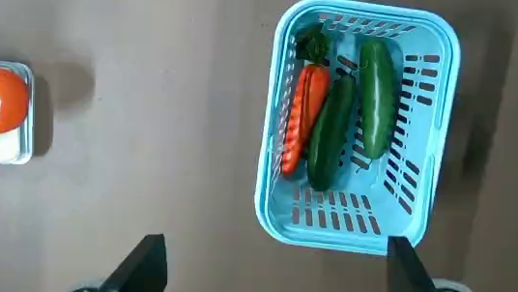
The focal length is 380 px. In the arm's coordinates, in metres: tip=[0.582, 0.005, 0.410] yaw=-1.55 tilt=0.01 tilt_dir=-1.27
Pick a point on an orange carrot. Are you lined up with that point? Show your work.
Orange carrot: at (304, 115)
Spot straight below the gripper: (293, 116)
Gap right in the image ≈ 0.017 m
Gap up in the image ≈ 0.003 m
Image right, in the arm's axes = (cos(yaw), sin(yaw)) = (cos(-1.55), sin(-1.55)) = (0.021, -1.000)
Image up, in the arm's axes = (-sin(yaw), cos(yaw)) = (1.000, 0.021)
Move = gap right · image right + gap up · image up = 0.017 · (0.021, -1.000) + 0.003 · (1.000, 0.021) = (0.003, -0.017) m
Target = tip + move = (0.582, 0.005) + (0.003, -0.017) = (0.585, -0.012) m
Distance to move = √(0.003² + (-0.017)²) = 0.017 m
Lined up (within 0.02 m)? 0.017 < 0.02, so yes
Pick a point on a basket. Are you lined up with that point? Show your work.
Basket: at (361, 121)
Spot straight below the gripper: (293, 116)
Gap right in the image ≈ 0.100 m
Gap up in the image ≈ -0.010 m
Image right, in the arm's axes = (cos(yaw), sin(yaw)) = (cos(-1.55), sin(-1.55)) = (0.021, -1.000)
Image up, in the arm's axes = (-sin(yaw), cos(yaw)) = (1.000, 0.021)
Move = gap right · image right + gap up · image up = 0.100 · (0.021, -1.000) + (-0.010) · (1.000, 0.021) = (-0.008, -0.100) m
Target = tip + move = (0.582, 0.005) + (-0.008, -0.100) = (0.574, -0.095) m
Distance to move = √((-0.008)² + (-0.100)²) = 0.100 m
Lined up (within 0.02 m)? 0.100 ≥ 0.02, so no
